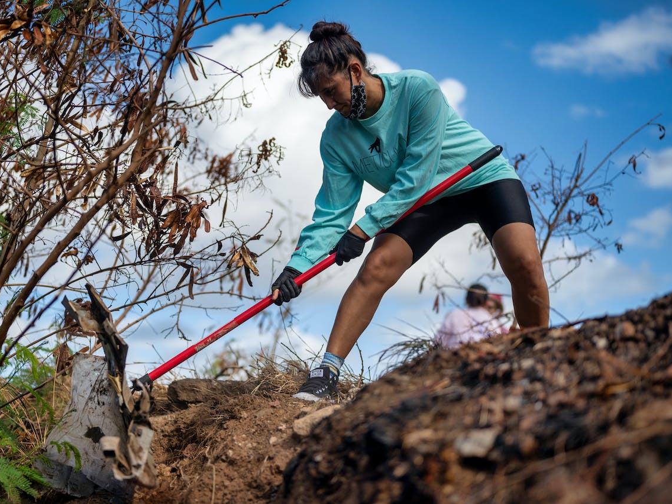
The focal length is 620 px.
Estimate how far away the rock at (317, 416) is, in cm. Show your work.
Edges: (292, 430), (341, 406)
Physical size ≈ 23.8 cm
Apparent size = sqrt((341 - 292)^2 + (430 - 406)^2) = 55 px
Distance from the camera = focal length * physical size / apparent size = 620 * 23.8 / 55 = 268.3 cm
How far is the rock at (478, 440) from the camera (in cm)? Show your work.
Edges: (453, 444), (495, 439)
Physical size ≈ 9.8 cm
Apparent size = sqrt((495 - 453)^2 + (444 - 439)^2) = 42 px
Distance from the camera = focal length * physical size / apparent size = 620 * 9.8 / 42 = 144.7 cm
